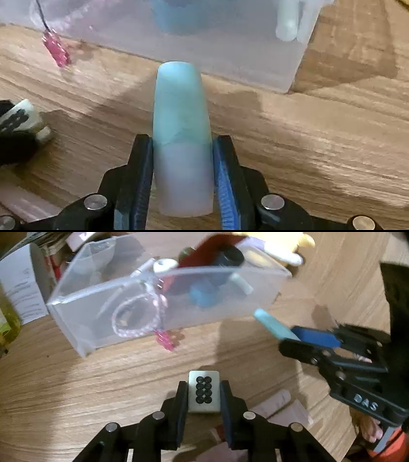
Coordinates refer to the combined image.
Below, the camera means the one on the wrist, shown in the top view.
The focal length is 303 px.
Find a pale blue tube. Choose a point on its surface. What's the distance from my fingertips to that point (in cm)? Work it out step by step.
Where the fingertips would meet: at (181, 154), depth ≈ 12.9 cm
Pale blue tube: at (182, 138), depth ≈ 11.5 cm
Forward = object depth − fingertip depth = 11.5 − 12.9 = -1.4 cm
Right of the fingertips ≈ 0.0 cm
Down from the fingertips ≈ -1.1 cm
Straight-line distance = √(forward² + right² + down²) = √((-1.4)² + 0.0² + (-1.1)²) = 1.8 cm
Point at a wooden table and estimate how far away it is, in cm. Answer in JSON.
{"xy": [357, 148], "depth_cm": 14.3}
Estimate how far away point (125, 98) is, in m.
0.178
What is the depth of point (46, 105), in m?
0.178
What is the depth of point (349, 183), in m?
0.131
